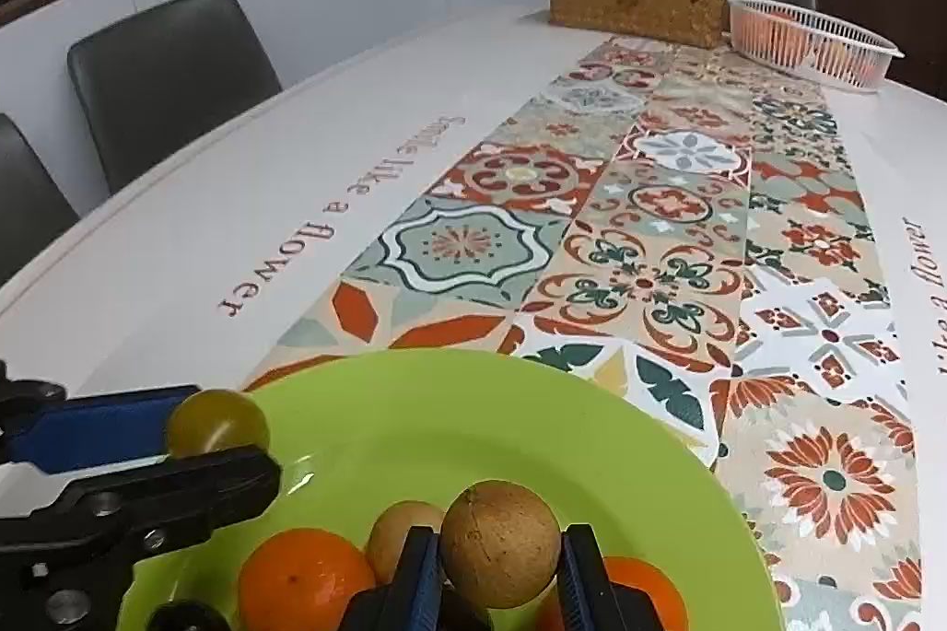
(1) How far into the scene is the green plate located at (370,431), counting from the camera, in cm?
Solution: 20.0 cm.
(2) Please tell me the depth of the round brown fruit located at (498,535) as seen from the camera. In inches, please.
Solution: 4.3 in.
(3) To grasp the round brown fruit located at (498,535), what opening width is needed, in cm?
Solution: 2.4 cm.
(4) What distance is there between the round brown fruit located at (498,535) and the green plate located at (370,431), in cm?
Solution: 10.4 cm.
